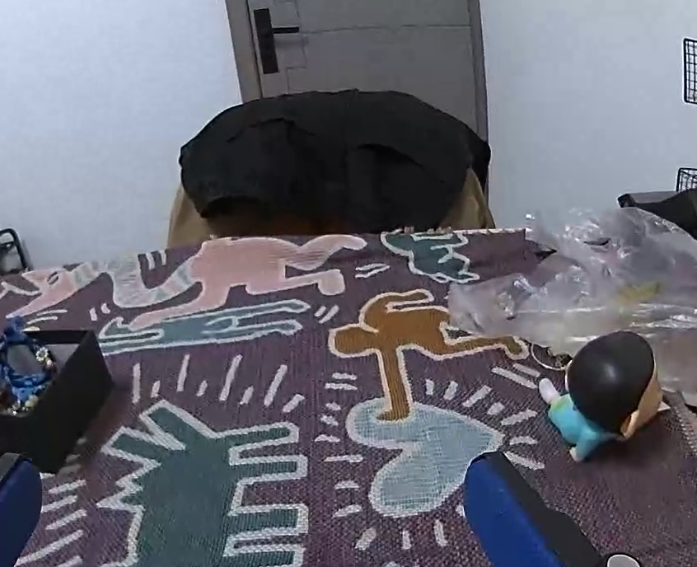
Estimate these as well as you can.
Input: How much distance lies between the point at (108,521) and the point at (198,551), point to point? I need it in meters.
Output: 0.071 m
Input: Could you estimate how far the point at (108,521) is from the camera? I need it in meters.
Output: 0.282 m
Input: Between the point at (99,101) and the point at (161,7), what's the distance? I need it in meters.
Output: 0.424 m
Input: How far from the camera would you say the point at (99,101) is? I need it in meters.
Output: 1.628 m
Input: I want to know how far the point at (198,551) is from the camera. I need it in meters.
Output: 0.266 m
Input: For the log: distance between the point at (340,11) and the point at (81,469)? I need it in meters.
Output: 1.700 m
Input: Compare the depth of the point at (81,469) and the point at (340,11); which is closer to the camera?
Output: The point at (81,469)
